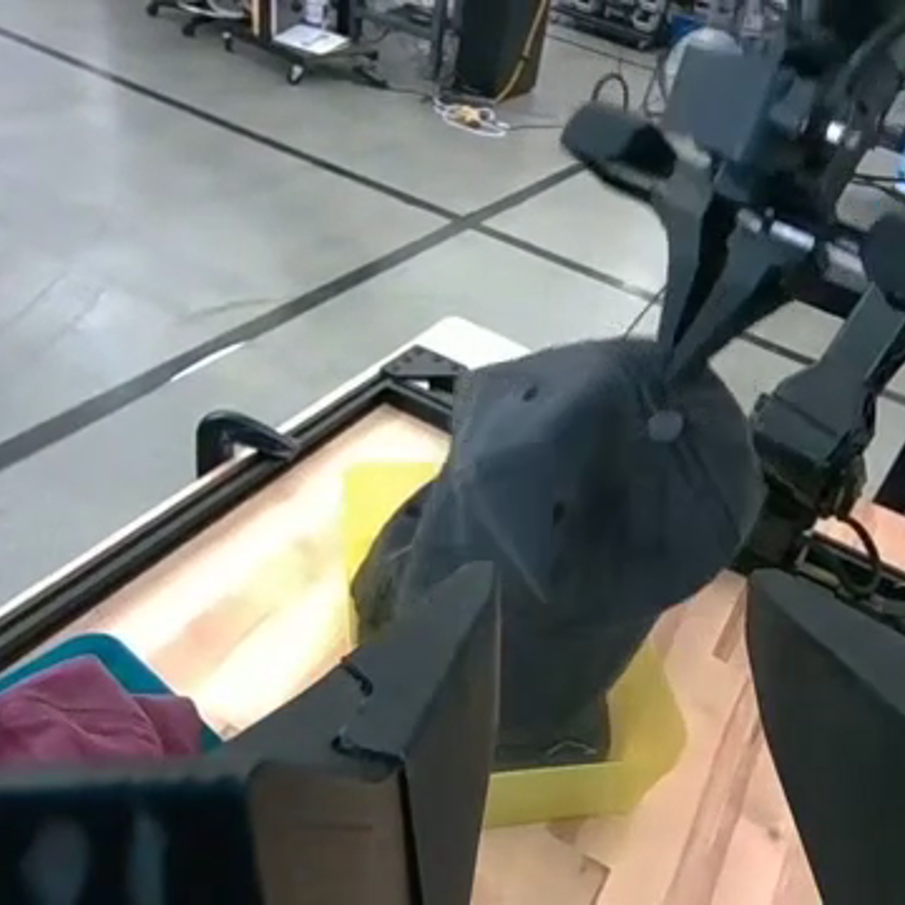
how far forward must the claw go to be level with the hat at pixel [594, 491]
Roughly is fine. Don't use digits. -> two hundred fifty-three millimetres
